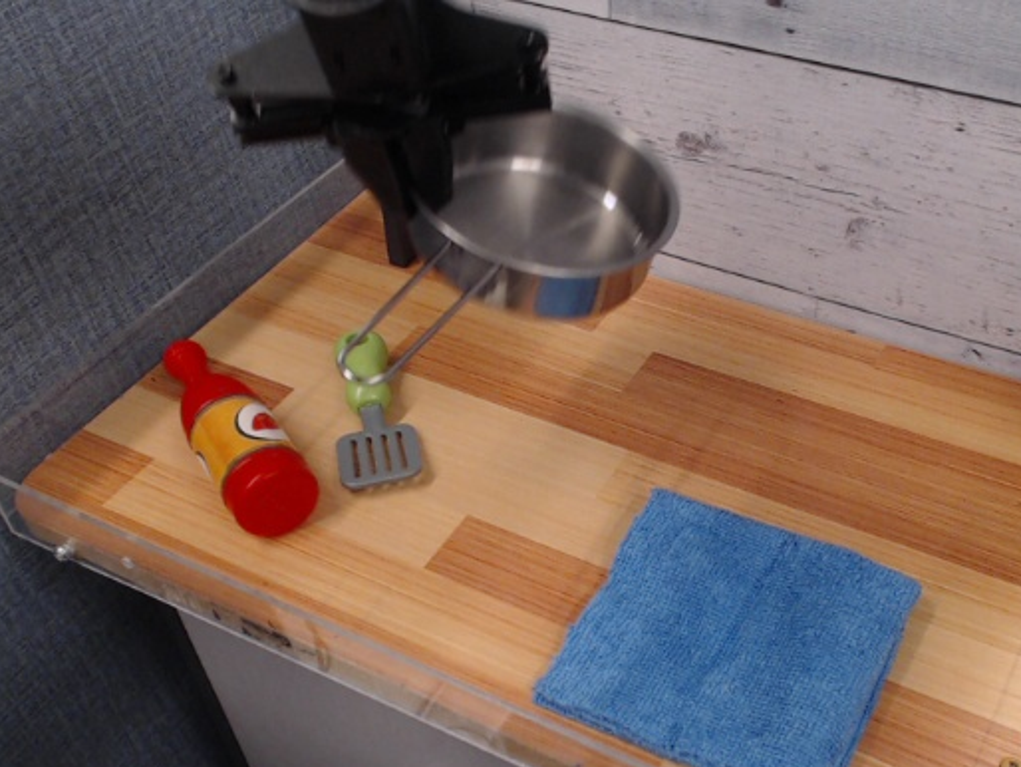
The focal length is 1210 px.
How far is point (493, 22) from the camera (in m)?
0.370
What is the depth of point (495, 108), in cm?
38.9
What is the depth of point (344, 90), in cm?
36.3
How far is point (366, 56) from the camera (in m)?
0.350
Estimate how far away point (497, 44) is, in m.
0.368
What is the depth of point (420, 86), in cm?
36.5
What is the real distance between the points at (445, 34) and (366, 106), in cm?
3.6
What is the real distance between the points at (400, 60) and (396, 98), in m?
0.015
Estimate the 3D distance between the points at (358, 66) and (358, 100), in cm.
1.5
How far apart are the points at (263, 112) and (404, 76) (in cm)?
5.6
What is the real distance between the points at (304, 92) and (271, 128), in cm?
2.6
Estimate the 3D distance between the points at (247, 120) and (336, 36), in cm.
6.0
